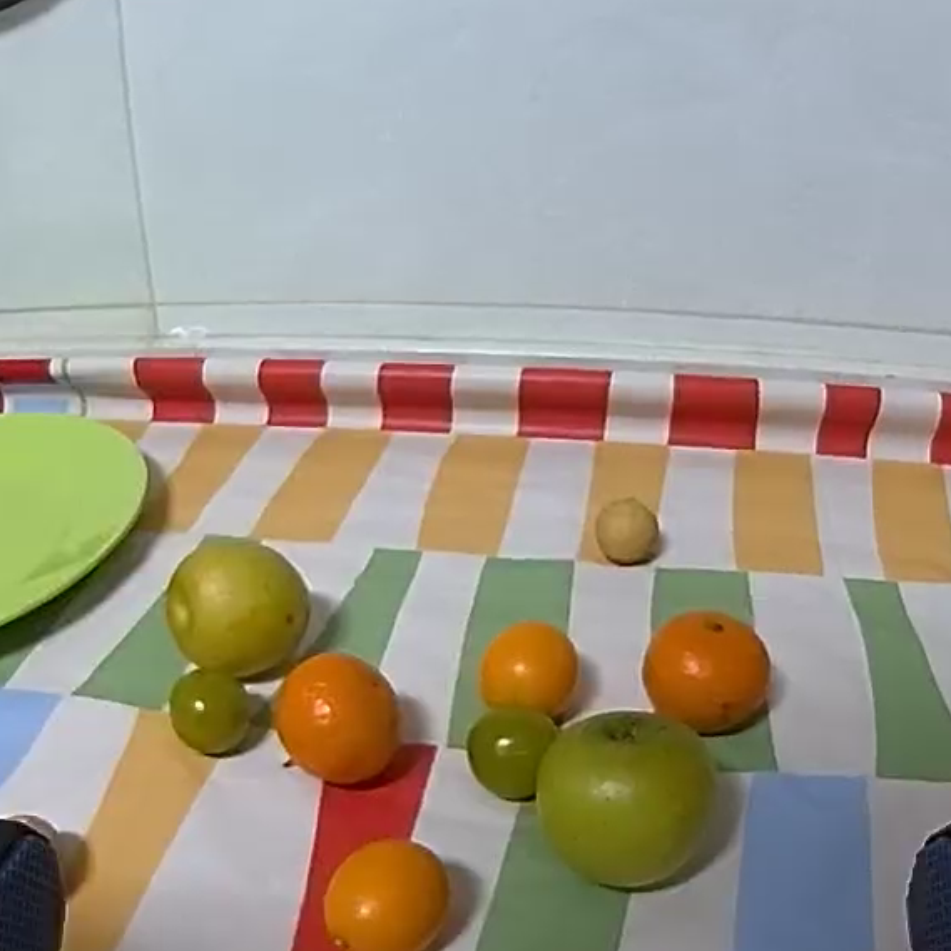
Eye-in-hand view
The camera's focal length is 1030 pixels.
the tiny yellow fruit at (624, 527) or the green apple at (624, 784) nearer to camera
the green apple
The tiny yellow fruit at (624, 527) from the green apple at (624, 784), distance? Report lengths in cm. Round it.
17 cm
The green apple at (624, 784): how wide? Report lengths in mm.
46 mm
